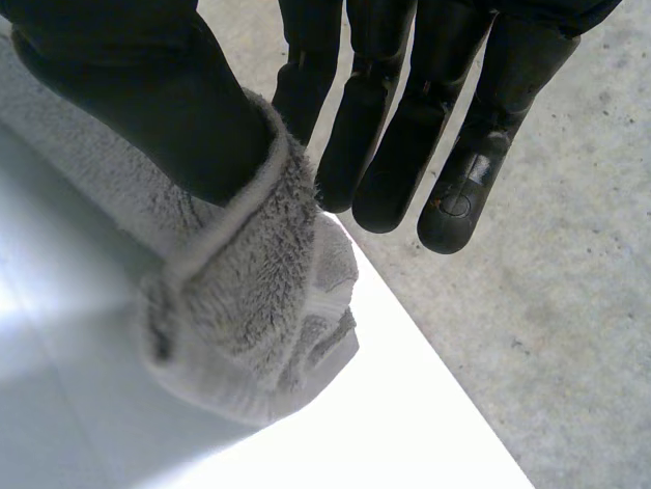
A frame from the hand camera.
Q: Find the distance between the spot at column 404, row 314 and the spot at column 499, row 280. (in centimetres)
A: 14.8
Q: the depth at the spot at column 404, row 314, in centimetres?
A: 63.7
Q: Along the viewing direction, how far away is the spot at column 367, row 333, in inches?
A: 19.7
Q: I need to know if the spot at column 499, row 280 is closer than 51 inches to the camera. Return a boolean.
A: true
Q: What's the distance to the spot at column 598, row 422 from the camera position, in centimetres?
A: 56.7
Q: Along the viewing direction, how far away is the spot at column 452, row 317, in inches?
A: 25.1
